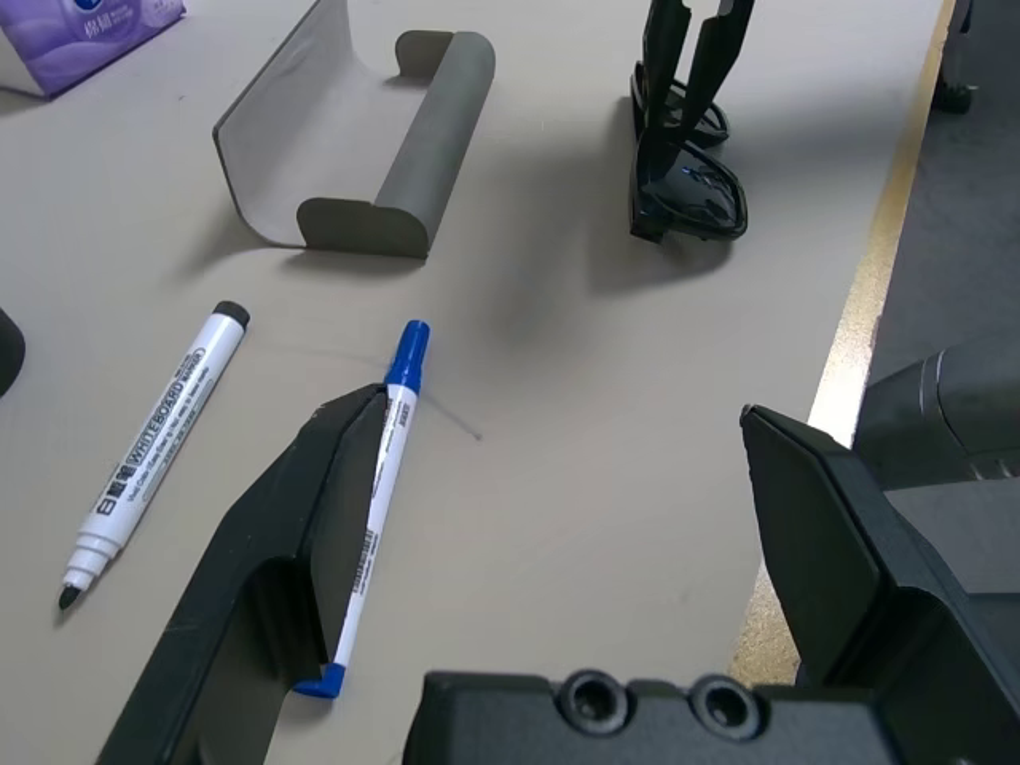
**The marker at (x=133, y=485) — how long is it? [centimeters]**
12.0 cm, roughly.

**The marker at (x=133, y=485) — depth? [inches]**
Somewhere near 8.0 in.

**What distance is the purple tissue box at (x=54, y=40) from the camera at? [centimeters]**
About 35.9 cm.

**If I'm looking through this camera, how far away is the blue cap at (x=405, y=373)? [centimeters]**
22.8 cm, roughly.

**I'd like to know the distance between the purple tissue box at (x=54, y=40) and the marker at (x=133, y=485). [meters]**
Approximately 0.312 m.

